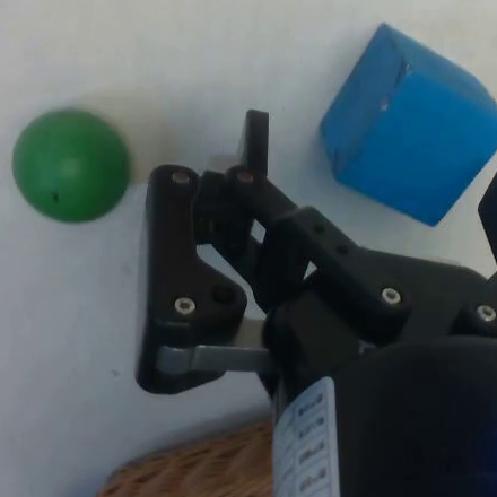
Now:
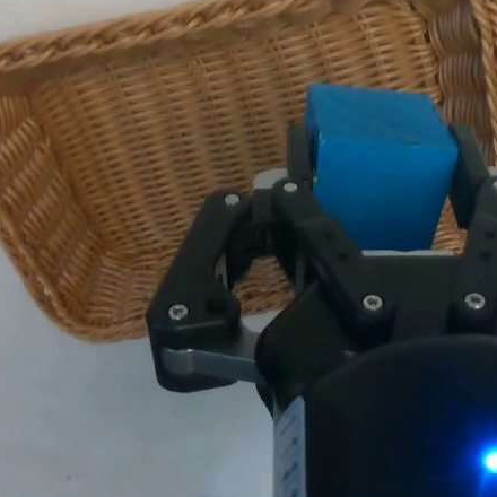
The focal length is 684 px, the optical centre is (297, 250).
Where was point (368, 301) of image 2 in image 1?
moved
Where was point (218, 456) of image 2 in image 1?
out of view
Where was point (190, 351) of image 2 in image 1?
moved
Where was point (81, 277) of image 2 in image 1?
out of view
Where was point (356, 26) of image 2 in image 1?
hidden
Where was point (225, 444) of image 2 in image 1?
out of view
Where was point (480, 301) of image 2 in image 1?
moved
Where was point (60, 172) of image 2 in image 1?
out of view
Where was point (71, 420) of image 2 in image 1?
out of view
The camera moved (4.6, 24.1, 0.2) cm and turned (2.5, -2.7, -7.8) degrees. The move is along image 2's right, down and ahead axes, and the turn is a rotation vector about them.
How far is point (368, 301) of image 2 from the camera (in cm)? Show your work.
In image 1: it moved, so can't triangulate
Depth ≈ 13.6 cm
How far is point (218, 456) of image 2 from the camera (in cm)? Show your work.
In image 1: out of view, so can't triangulate
Depth ≈ 60.2 cm
